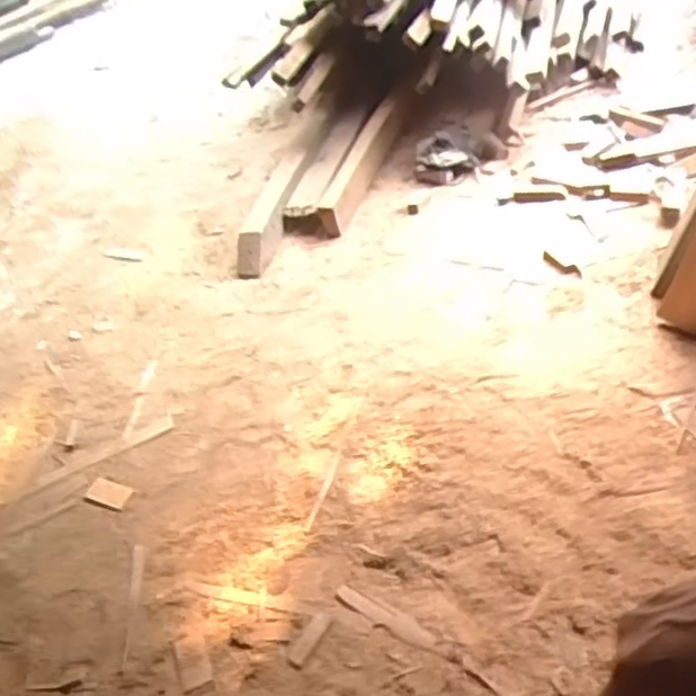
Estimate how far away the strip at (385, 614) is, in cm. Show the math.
Endpoints: (337, 588), (435, 645)
Real size ≈ 21.0 cm
Size in the image = √((435 - 337)² + (645 - 588)²) = 113 px
Focal length ≈ 740 px
Distance = focal length × real size / size in the image = 740 × 21.0 / 113 = 137.5 cm
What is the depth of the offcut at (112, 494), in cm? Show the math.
Endpoints: (87, 487), (128, 502)
Real size ≈ 9.4 cm
Size in the image = √((128 - 87)² + (502 - 487)²) = 44 px
Distance = focal length × real size / size in the image = 740 × 9.4 / 44 = 158.1 cm
